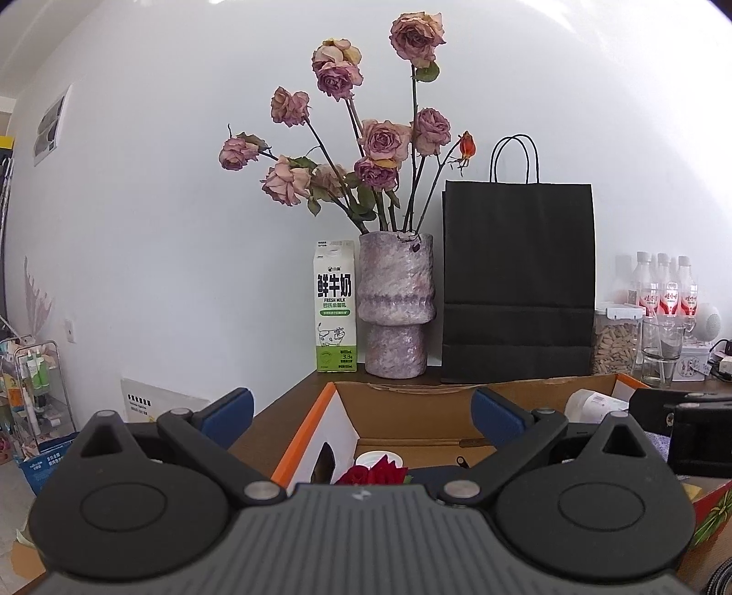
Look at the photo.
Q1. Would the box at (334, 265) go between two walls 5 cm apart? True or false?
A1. false

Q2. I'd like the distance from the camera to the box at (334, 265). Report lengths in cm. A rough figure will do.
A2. Approximately 58 cm.

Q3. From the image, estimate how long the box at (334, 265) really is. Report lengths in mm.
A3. I'd put the box at (334, 265) at 231 mm.

